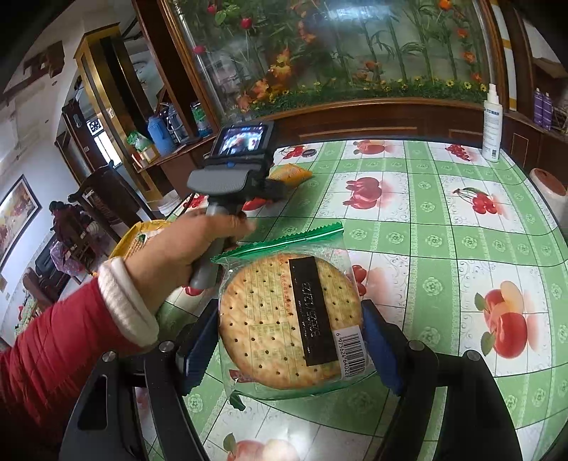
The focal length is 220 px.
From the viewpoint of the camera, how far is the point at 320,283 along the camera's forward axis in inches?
4.42

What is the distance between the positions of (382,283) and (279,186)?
0.162 metres

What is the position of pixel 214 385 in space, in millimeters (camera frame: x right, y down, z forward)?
(-78, 148, 184)

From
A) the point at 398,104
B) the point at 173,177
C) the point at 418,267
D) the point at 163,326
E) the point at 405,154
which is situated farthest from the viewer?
the point at 173,177

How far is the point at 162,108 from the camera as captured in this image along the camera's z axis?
4.563 feet

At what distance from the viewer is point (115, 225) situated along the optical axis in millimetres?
3130

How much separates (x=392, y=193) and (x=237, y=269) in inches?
11.21

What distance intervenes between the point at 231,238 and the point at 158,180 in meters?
2.154

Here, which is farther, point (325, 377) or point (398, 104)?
point (398, 104)

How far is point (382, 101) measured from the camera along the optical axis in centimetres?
85.2

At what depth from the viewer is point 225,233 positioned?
219 mm

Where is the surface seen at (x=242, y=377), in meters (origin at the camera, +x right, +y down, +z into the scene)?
(-0.023, 0.065, 0.091)

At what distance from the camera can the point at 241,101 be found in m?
1.150

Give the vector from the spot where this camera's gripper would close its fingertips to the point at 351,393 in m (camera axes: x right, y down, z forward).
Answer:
(0.051, 0.090, 0.019)

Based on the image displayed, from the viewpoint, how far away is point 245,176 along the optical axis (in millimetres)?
204

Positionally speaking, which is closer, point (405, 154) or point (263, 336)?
point (263, 336)

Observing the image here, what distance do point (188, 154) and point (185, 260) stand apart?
142.0cm

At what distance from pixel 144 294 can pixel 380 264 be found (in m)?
0.244

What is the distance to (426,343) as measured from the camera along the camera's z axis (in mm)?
154

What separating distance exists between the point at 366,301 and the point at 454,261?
17.3cm

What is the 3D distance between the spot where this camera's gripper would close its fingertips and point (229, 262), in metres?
0.046

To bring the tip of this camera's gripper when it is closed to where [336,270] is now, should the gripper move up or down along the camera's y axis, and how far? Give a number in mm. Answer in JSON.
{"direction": "up", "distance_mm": 22}

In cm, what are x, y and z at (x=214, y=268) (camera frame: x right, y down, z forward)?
(-7.8, 2.6, 21.9)

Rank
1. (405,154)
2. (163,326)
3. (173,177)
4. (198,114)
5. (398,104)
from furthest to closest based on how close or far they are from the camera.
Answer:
(173,177) → (198,114) → (398,104) → (405,154) → (163,326)

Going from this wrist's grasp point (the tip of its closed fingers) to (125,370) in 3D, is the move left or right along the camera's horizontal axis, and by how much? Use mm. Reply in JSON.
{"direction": "left", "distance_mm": 67}

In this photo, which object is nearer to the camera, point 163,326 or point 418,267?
point 418,267

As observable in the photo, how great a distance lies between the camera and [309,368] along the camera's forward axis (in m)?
0.088
